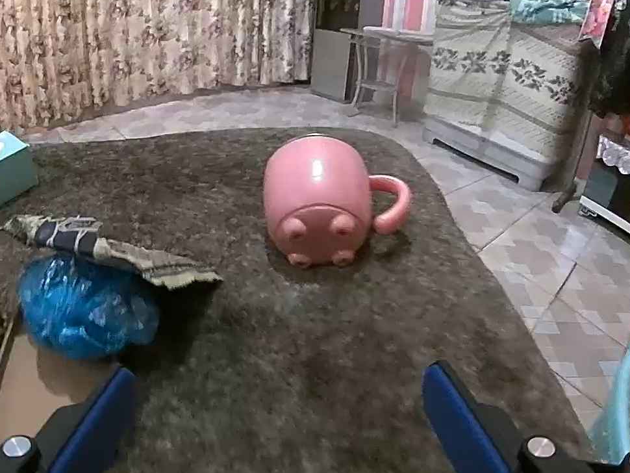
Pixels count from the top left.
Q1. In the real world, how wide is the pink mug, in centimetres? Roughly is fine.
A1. 8 centimeters

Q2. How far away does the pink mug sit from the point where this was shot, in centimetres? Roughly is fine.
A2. 25 centimeters

